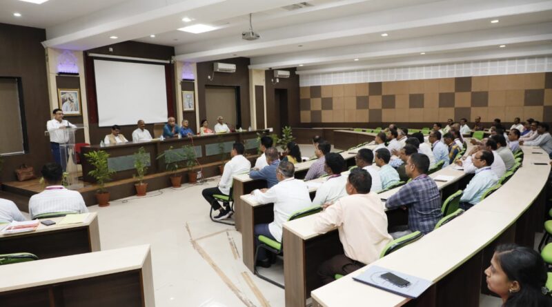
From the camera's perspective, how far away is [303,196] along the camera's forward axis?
3.49 meters

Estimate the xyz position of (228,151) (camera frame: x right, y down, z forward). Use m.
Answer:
(-1.29, -0.06, 9.66)

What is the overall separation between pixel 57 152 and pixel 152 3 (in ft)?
12.3

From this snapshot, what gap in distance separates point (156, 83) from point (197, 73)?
159cm

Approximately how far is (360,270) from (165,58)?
32.3ft

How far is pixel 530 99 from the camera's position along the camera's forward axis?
39.2ft

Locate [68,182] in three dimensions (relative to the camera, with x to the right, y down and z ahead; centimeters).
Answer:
(-378, 53, 655)

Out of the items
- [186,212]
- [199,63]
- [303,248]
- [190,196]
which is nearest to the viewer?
[303,248]

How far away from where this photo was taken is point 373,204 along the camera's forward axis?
8.49 ft

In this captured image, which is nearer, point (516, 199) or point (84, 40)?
point (516, 199)

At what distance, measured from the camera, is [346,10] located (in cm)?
722

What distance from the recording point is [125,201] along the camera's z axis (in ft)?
22.7

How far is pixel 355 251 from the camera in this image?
257 cm

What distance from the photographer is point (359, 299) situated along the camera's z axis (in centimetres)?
175

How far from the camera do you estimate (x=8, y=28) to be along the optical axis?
739 centimetres

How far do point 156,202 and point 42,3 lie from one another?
12.8 ft

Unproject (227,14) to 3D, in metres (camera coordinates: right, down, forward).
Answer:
(-0.79, -2.24, 5.82)

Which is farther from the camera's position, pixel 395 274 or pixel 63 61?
pixel 63 61

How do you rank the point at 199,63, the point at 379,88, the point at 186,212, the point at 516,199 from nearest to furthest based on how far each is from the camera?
the point at 516,199
the point at 186,212
the point at 199,63
the point at 379,88

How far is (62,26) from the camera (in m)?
7.49

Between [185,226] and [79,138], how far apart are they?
4.84 m

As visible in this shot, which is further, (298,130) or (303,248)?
(298,130)

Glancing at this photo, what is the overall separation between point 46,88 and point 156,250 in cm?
575
